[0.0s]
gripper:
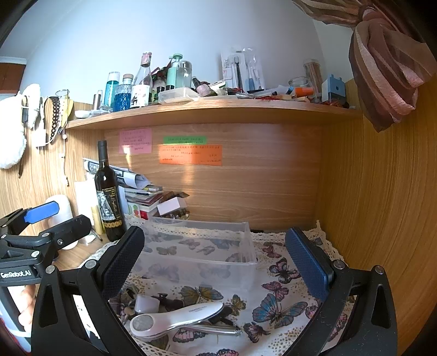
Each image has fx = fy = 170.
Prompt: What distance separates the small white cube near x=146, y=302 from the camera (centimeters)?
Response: 20.0 cm.

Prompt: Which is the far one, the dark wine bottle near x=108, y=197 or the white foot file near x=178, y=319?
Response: The dark wine bottle.

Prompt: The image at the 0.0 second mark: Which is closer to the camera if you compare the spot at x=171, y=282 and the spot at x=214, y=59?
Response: The spot at x=171, y=282.

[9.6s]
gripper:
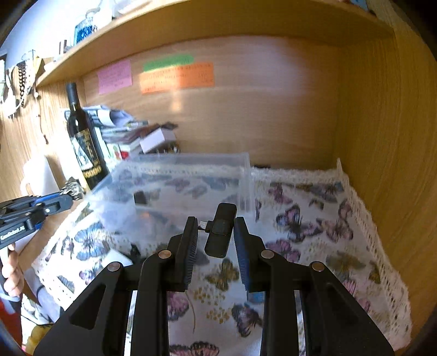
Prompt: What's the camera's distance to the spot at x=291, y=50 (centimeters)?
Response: 26.8 cm.

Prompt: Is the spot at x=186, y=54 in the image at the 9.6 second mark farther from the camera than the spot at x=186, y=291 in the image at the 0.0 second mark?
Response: Yes.

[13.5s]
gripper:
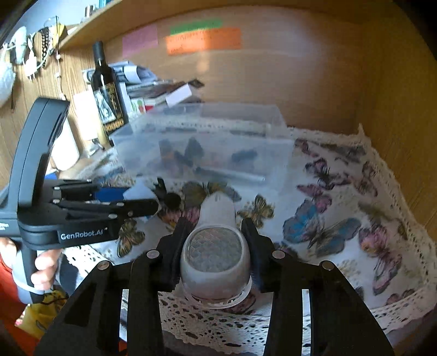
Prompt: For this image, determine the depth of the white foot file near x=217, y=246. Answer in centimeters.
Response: 8.6 cm.

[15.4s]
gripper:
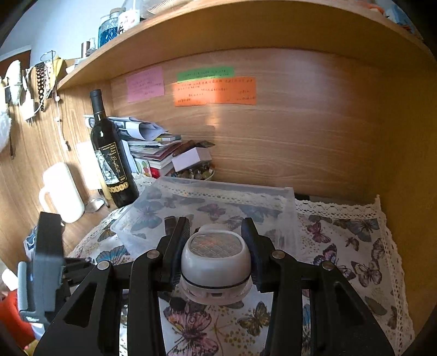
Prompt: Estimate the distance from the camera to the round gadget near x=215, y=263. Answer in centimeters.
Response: 7.6 cm.

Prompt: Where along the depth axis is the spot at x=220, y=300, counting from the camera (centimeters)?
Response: 8.4 cm.

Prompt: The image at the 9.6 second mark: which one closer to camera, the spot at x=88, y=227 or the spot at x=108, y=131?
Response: The spot at x=88, y=227.

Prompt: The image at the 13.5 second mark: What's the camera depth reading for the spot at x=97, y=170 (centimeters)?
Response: 28.4 cm.

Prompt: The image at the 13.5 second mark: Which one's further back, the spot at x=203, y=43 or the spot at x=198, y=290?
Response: The spot at x=203, y=43.

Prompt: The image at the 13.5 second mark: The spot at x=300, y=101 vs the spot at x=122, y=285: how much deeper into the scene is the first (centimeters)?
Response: 29.8 cm.

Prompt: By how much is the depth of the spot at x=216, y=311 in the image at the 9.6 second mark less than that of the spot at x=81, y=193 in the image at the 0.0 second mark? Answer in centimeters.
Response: 27.0 cm.

